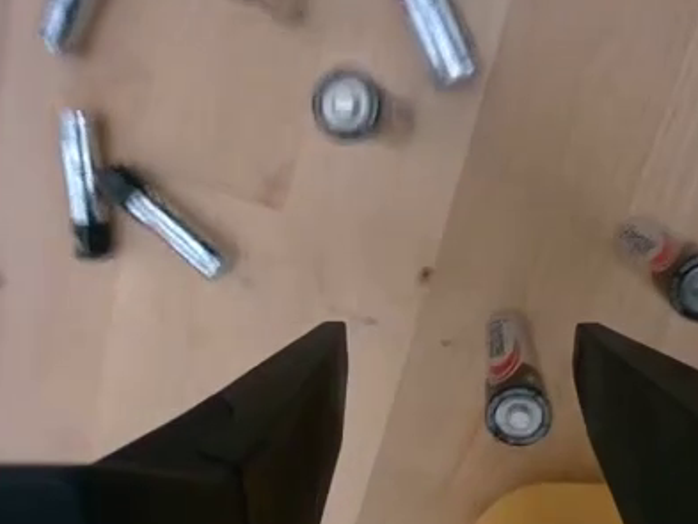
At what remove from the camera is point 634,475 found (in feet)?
0.26

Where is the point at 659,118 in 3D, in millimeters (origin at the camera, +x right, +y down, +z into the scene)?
(82, -38, 142)

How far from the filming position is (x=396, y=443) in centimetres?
17.7

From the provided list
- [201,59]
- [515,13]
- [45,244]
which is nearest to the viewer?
[515,13]

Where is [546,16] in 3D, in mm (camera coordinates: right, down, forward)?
(51, -64, 144)

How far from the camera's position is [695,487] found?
66mm

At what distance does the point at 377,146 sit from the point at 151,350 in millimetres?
97

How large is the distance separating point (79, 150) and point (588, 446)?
6.73 inches

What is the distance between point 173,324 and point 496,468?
10.9 cm

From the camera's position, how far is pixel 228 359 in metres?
0.18

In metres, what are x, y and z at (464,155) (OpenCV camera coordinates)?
(0.032, -0.029, 0.156)

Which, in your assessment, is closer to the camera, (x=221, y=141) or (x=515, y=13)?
(x=515, y=13)

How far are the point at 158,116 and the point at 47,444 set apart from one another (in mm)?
118

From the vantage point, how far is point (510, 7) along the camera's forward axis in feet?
0.48

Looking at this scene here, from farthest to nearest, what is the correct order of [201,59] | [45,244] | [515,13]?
[45,244] > [201,59] > [515,13]

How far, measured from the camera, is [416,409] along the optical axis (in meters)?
0.17

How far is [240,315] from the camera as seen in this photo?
0.593 ft

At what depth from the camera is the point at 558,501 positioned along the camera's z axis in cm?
16.2

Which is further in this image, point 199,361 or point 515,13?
point 199,361

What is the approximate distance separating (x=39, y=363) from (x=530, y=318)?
158 mm

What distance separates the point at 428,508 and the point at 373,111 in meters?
0.13

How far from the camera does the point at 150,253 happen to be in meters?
0.18

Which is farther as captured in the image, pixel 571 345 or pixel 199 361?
pixel 199 361
